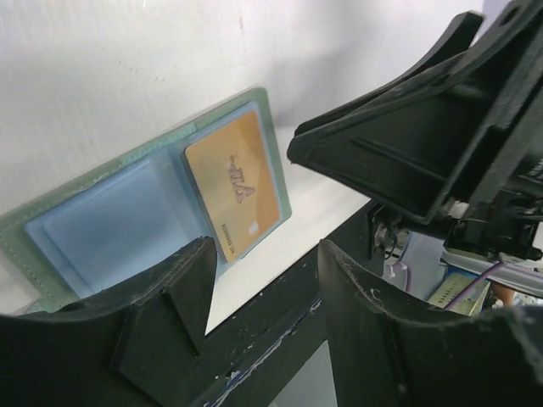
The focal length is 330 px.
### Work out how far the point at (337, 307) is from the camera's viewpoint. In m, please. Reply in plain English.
The point at (337, 307) has a depth from the camera of 0.095 meters.

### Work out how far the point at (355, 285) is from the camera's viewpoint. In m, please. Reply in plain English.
The point at (355, 285) has a depth from the camera of 0.089 meters.

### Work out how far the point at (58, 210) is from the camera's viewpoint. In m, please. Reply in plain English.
The point at (58, 210) has a depth from the camera of 0.142 meters.

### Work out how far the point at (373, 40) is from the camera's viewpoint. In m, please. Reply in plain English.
The point at (373, 40) has a depth from the camera of 0.298 meters.

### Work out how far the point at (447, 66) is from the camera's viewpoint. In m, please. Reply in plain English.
The point at (447, 66) has a depth from the camera of 0.159 meters.

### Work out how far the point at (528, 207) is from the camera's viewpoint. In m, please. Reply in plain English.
The point at (528, 207) has a depth from the camera of 0.343 meters.

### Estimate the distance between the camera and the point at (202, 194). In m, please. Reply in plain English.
Seen from the camera, the point at (202, 194) lies at a depth of 0.195 meters.

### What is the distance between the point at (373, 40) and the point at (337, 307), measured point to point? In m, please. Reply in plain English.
distance from the point at (373, 40) to the point at (337, 307) is roughly 0.280 meters

